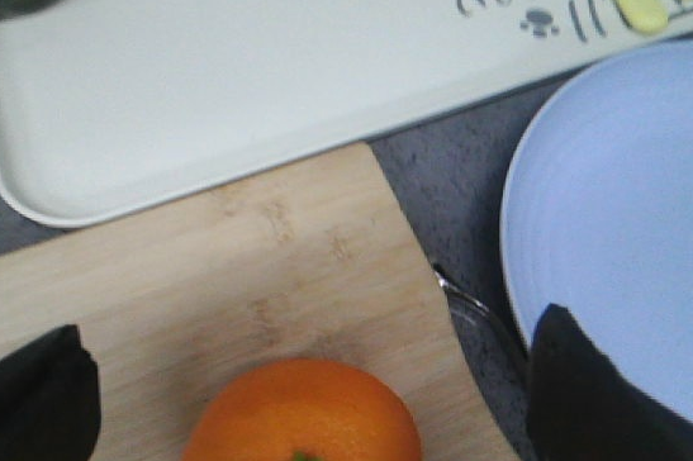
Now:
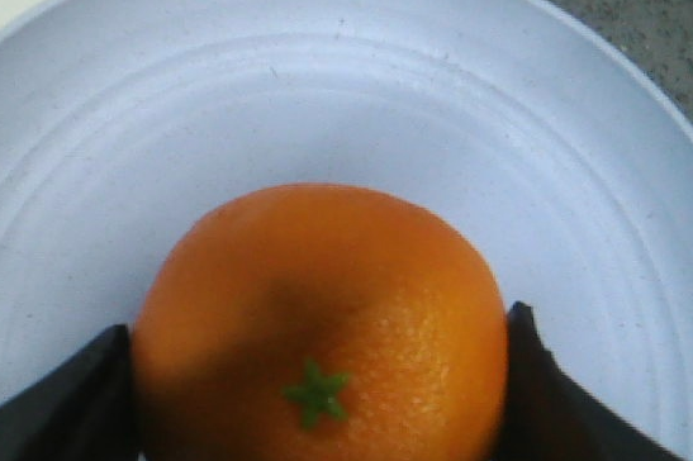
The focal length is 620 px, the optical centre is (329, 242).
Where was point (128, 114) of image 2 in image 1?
[634, 115]
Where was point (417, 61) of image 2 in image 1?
out of view
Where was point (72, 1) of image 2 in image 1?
[645, 48]
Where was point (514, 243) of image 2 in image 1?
out of view
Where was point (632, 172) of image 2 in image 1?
out of view
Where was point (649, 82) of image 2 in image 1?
out of view
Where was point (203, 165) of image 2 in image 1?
[666, 154]
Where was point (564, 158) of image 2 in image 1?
out of view
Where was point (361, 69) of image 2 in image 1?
out of view
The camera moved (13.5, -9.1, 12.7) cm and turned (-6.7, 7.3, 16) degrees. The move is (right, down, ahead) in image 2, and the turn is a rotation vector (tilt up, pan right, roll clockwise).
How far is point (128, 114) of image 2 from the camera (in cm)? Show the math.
Match in image 1: (634, 115)
Lens distortion: small
Corrected for the turn = (634, 115) rotated by (6.7, -7.3, -16) degrees = (496, -22)
Disparity in x = 496 − 128 = 368 px
Pixels from centre = 496 − 329 = 167 px
Depth = (focal length × move right − pixels from centre × move ahead) ÷ disparity = (620 × 13.5 − 167 × 12.7) ÷ 368 = (8370 − 2120.9) ÷ 368 = 6249.1 ÷ 368 = 17.0 cm
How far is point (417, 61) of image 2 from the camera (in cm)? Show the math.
Match in image 1: out of view, so can't triangulate
Depth by eye ≈ 18.3 cm
